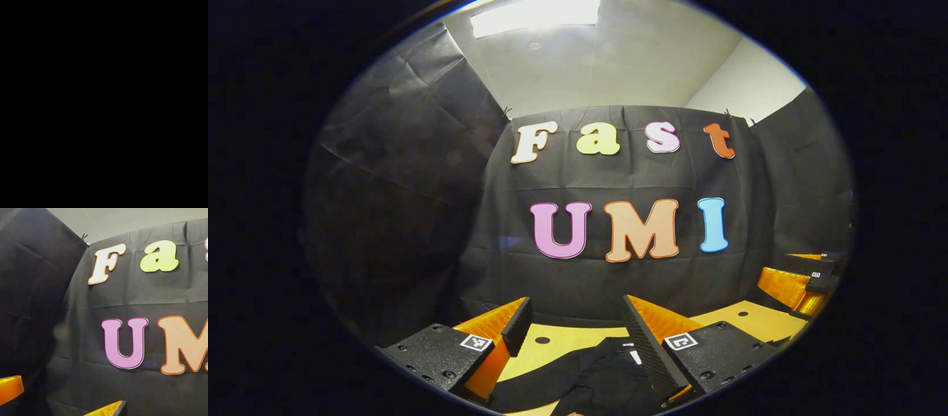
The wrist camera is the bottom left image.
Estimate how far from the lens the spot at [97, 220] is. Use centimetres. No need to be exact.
Roughly 223 centimetres from the viewpoint.

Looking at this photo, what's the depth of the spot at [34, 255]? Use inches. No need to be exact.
The depth is 39 inches.

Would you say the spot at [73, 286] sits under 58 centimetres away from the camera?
no

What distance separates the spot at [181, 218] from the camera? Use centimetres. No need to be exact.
Looks like 194 centimetres.

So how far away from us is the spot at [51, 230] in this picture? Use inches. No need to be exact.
42 inches, roughly.

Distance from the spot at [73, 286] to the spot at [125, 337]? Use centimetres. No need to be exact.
About 62 centimetres.

